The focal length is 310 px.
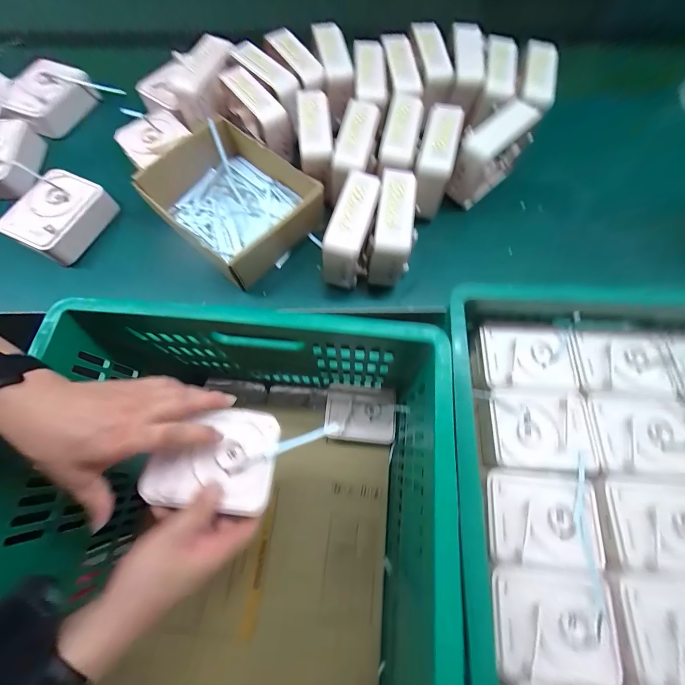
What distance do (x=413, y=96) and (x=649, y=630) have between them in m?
0.701

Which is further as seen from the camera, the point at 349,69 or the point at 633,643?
the point at 349,69

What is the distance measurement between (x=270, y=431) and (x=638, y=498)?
1.422 ft

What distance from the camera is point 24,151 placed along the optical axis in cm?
52.9

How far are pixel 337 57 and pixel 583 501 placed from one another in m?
0.694

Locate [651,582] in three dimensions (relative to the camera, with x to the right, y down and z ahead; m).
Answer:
(0.334, 0.260, 0.333)

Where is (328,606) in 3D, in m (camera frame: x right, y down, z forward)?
(-0.023, 0.432, 0.504)

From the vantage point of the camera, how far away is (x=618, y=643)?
0.316 meters

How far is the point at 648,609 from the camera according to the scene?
32.5 centimetres

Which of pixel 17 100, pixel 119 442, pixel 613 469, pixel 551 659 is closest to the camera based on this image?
pixel 119 442

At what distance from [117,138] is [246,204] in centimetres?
23.0

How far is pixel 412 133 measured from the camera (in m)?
0.483

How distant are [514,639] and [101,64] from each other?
4.978ft

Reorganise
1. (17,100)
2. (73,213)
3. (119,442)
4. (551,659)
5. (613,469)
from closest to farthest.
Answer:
(119,442), (551,659), (613,469), (73,213), (17,100)

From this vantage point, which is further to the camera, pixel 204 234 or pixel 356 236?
pixel 204 234

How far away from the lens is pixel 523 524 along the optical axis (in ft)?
1.159

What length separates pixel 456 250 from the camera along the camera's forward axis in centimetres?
58.9

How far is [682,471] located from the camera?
1.199ft

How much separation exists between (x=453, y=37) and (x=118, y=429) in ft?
2.396

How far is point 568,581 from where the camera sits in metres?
0.334

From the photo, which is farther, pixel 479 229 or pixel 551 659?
pixel 479 229

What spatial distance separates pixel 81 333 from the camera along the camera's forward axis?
1.282ft

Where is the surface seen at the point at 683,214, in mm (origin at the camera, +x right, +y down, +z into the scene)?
(526, -197, 475)
